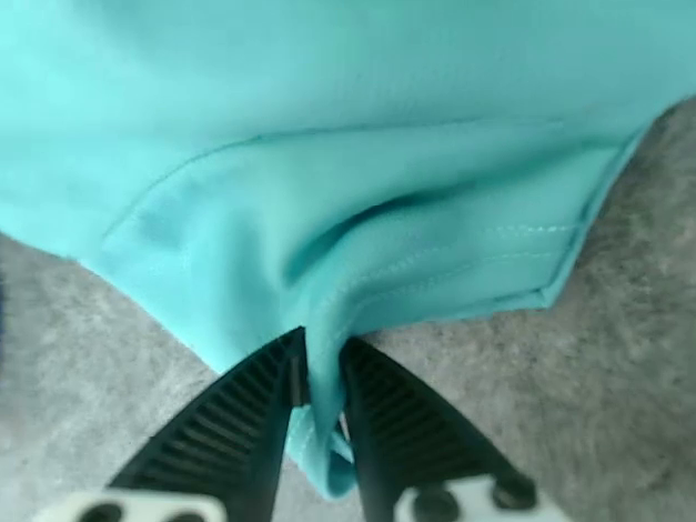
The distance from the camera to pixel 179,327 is six inches.
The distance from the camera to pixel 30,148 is five inches.
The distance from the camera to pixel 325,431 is five inches.
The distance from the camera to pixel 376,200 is five inches.
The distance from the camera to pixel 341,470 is five inches.
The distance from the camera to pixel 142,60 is five inches.
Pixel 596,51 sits four inches from the camera.
